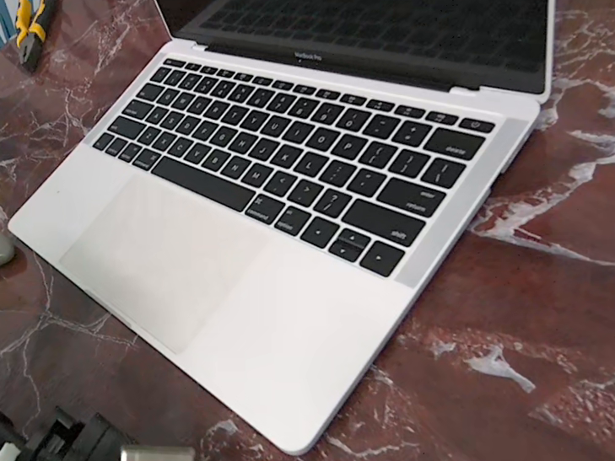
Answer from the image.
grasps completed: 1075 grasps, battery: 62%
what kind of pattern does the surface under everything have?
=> it's a dark reddish-brown with white marble-like veins running through it.
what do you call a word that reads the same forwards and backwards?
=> it's called a palindrome.
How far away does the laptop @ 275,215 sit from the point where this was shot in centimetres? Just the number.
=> 34.5
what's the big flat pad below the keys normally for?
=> it's used for moving the cursor and clicking with your fingers.
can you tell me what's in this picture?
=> an open silver laptop with black keys sits on a reddish-brown marbled surface, with a yellow and black handled tool in the top left corner.
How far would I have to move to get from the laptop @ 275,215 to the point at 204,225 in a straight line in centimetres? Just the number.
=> 4.7
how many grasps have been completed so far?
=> 1075 grasps have been completed.
